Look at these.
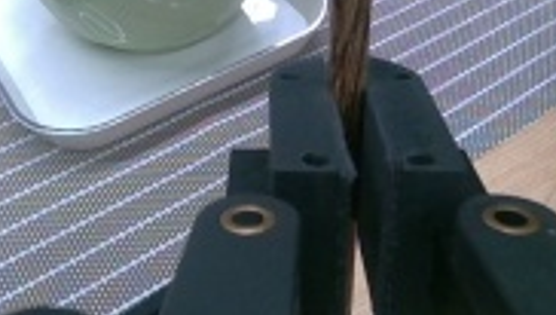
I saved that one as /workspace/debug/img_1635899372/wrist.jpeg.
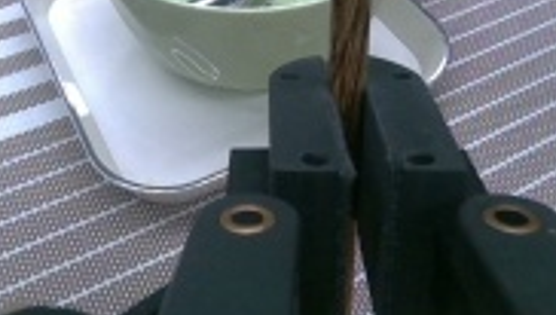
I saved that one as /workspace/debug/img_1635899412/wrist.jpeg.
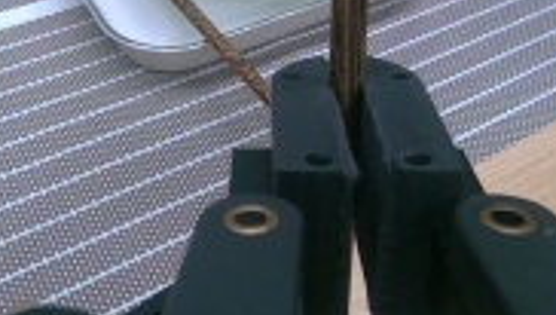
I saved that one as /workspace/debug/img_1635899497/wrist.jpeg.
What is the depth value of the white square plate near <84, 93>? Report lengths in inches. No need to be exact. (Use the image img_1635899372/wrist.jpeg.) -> Around 11 in.
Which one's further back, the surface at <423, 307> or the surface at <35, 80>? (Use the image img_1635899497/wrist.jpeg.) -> The surface at <35, 80>.
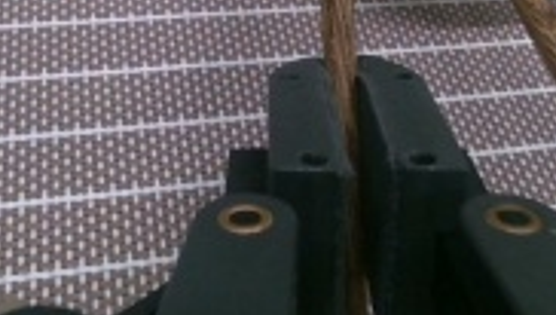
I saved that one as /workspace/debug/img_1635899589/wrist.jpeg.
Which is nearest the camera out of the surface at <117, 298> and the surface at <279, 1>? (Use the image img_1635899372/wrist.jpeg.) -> The surface at <117, 298>.
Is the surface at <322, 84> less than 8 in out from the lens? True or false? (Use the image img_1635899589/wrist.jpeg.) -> True.
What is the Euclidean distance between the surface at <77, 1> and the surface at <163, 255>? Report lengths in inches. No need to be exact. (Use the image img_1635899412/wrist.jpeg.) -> Around 5 in.
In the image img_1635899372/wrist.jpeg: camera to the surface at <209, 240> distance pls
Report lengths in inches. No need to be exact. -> Around 3 in.
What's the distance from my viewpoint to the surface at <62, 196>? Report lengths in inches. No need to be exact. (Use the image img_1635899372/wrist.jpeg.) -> Around 10 in.
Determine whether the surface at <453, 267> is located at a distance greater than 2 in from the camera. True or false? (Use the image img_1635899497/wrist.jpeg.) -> True.
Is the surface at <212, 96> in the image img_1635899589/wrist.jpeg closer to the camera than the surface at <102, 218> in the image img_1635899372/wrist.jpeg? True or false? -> True.
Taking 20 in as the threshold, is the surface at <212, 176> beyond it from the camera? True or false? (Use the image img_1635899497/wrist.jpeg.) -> False.
